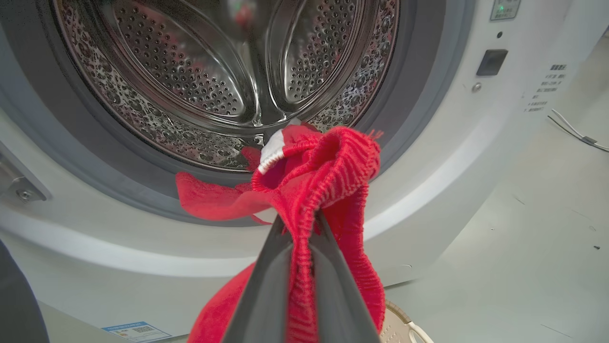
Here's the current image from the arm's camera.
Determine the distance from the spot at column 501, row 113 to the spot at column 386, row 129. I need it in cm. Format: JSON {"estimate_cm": 11.4}
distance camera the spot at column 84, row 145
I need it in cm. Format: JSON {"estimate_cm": 17.7}
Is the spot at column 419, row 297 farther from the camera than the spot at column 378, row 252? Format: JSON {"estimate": true}
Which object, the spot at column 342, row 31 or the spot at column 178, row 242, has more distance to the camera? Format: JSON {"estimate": "spot at column 342, row 31"}
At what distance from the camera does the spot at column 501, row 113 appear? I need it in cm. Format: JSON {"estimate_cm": 22.3}
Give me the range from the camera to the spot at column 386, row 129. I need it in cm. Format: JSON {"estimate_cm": 23.1}
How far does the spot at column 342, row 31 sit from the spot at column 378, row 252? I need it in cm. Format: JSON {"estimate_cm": 41.9}
